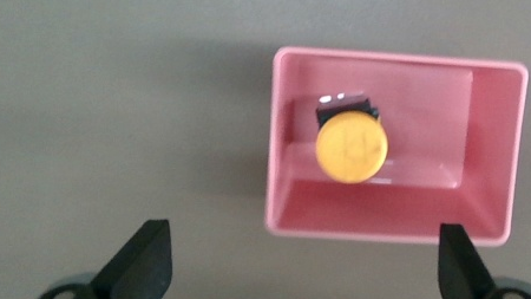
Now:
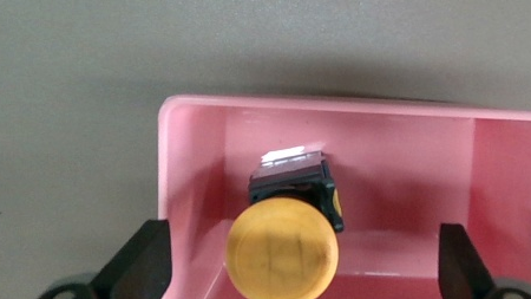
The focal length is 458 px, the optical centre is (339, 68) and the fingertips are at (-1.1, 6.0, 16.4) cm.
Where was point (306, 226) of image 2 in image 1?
[368, 129]
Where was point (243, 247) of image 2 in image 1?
[329, 142]
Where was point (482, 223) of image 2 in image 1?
[474, 148]
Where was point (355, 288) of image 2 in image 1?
[386, 189]
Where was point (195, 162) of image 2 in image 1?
[286, 94]
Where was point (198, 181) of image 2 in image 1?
[286, 109]
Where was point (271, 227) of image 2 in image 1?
[347, 129]
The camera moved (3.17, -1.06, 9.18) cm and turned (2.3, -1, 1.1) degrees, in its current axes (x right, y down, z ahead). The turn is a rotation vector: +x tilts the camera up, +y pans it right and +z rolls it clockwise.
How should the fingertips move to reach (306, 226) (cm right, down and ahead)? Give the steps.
In image 1: (368, 129)
Lens distortion: small
Corrected for the turn = (368, 129) rotated by (-2.3, 1, -1.1) degrees = (378, 147)
Disparity in y = 147 - 226 = -79 px
Pixels from centre = 147 - 68 = 79 px
Depth = (focal length * move down - pixels from centre * move ahead) / disparity = (458 * (-1.06) - 79 * 9.18) / (-79) = (-485.48 - 725.22) / (-79) = -1210.7 / (-79) = 15.3 cm
Right of the camera = (x - centre x) * depth / focal length = (306 - 339) * 15.3 / 458 = -1.1 cm
Down from the camera = (y - centre y) * depth / focal length = (226 - 68) * 15.3 / 458 = 5.3 cm
From the fingertips = (right, down, depth) - fingertips = (-1.1, 5.3, 15.3) - (-1.1, 6.0, 16.4) = (0.0, -0.7, -1.1) cm
If I closed now, would that point be between the fingertips? yes
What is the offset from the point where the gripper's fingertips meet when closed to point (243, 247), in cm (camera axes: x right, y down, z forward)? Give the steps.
In image 1: (329, 142)
Lens distortion: small
Corrected for the turn = (329, 142) rotated by (-2.3, 1, -1.1) degrees = (339, 161)
Disparity in x = 339 - 243 = 96 px
Pixels from centre = 339 - 339 = 0 px
Depth = (focal length * move right - pixels from centre * move ahead) / disparity = (458 * 3.17 - 0 * 9.18) / 96 = (1451.86 - 0) / 96 = 1451.86 / 96 = 15.1 cm
Right of the camera = (x - centre x) * depth / focal length = (243 - 339) * 15.1 / 458 = -3.2 cm
Down from the camera = (y - centre y) * depth / focal length = (247 - 68) * 15.1 / 458 = 5.9 cm
From the fingertips = (right, down, depth) - fingertips = (-3.2, 5.9, 15.1) - (-1.1, 6.0, 16.4) = (-2.1, -0.1, -1.3) cm
If I closed now, would that point be between the fingertips? maybe
